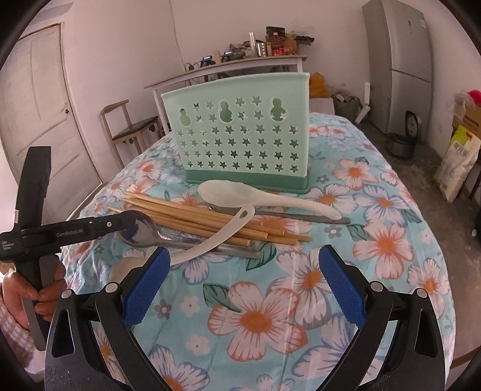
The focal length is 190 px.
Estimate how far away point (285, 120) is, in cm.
17.3
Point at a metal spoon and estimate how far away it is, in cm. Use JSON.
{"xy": [144, 234], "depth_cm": 18.3}
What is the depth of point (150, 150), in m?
0.404
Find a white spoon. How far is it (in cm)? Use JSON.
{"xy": [221, 193], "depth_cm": 22.4}
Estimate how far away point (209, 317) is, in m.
0.115
